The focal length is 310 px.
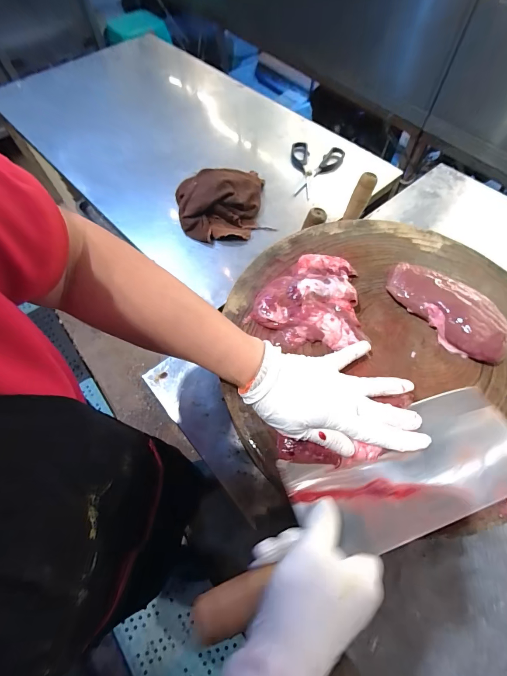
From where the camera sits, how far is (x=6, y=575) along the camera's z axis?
0.153 metres

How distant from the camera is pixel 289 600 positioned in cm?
20.3

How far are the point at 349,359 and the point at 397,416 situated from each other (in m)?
0.075

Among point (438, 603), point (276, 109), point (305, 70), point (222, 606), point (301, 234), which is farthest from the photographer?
point (305, 70)

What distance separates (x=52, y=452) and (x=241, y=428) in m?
0.178

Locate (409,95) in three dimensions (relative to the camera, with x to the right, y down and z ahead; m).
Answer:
(0.707, -1.097, 1.412)

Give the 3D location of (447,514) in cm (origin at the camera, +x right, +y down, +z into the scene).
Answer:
(16.9, 15.4, 26.5)

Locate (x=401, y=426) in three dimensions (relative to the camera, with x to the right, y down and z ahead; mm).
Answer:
(144, 86, 299)

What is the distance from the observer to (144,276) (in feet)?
0.899

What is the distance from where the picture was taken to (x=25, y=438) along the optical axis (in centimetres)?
18.2

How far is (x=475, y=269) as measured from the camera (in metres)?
0.420

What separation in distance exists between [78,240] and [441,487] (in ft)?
1.245

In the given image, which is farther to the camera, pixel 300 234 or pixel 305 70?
pixel 305 70

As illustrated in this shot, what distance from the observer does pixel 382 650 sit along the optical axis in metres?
0.317

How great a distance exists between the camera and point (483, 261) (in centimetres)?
42.6

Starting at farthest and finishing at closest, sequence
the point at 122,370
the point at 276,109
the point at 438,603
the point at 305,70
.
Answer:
the point at 305,70 → the point at 122,370 → the point at 276,109 → the point at 438,603

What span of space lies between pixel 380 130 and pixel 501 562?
1.512m

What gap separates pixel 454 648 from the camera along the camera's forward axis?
315 mm

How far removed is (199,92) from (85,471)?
108.5 cm

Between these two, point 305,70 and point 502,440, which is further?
point 305,70

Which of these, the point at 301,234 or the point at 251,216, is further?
the point at 251,216

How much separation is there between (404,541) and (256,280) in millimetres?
328

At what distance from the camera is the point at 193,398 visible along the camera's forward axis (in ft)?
1.520
